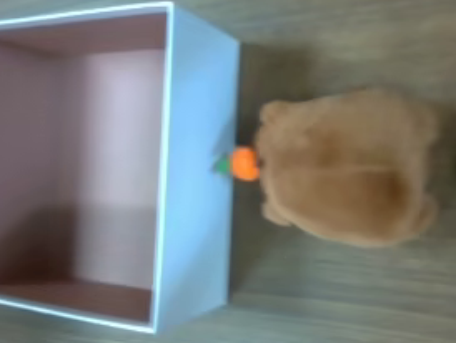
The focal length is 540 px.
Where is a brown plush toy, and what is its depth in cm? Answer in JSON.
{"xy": [343, 144], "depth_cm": 27.0}
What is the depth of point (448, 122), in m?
0.331
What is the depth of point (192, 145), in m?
0.327
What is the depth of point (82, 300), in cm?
36.3
